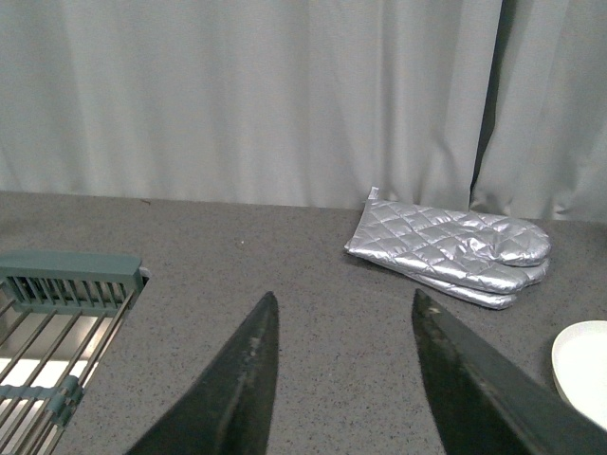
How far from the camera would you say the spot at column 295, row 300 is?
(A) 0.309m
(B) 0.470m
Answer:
(B) 0.470m
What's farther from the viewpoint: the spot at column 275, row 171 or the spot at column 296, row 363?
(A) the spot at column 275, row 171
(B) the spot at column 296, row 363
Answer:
(A) the spot at column 275, row 171
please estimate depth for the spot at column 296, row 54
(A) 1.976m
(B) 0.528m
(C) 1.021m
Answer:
(B) 0.528m
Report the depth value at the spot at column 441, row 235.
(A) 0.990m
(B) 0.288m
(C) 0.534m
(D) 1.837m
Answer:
(C) 0.534m
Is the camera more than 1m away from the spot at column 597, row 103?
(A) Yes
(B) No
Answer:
(B) No
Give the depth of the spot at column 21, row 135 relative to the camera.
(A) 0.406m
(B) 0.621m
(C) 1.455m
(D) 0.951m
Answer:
(B) 0.621m
